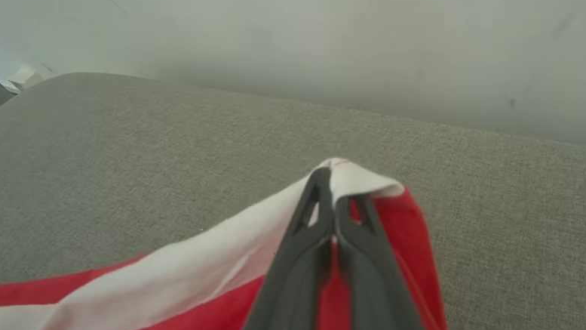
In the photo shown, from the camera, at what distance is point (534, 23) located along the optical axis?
0.235 meters

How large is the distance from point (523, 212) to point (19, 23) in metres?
0.666

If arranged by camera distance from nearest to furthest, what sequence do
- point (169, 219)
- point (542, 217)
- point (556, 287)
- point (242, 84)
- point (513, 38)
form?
1. point (556, 287)
2. point (542, 217)
3. point (169, 219)
4. point (513, 38)
5. point (242, 84)

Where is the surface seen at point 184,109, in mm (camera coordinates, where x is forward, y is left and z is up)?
(268, 74, 39)

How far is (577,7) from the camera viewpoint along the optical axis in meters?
0.213

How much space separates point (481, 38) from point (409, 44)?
5.8 cm

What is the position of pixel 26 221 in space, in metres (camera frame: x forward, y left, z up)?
(0.223, 0.145, -0.031)

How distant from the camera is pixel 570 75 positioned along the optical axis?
0.252 metres

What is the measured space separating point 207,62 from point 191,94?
17.1cm

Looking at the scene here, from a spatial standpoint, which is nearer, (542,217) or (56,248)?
(542,217)

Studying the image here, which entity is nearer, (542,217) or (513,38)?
(542,217)

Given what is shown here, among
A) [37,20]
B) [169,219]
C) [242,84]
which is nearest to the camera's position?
[169,219]

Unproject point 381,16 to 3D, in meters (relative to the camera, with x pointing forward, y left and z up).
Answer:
(0.288, -0.072, 0.121)

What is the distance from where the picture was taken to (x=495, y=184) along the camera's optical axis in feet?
0.594

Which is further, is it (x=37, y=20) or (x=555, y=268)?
(x=37, y=20)

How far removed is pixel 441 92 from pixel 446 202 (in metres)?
0.175

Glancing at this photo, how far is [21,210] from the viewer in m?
0.230

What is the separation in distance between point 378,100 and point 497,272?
0.780ft

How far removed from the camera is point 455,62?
0.290 m

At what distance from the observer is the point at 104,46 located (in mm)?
503

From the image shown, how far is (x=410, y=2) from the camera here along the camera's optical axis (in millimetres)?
267

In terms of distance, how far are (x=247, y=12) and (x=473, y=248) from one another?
28.9 cm

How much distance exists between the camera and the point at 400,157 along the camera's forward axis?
0.206 m
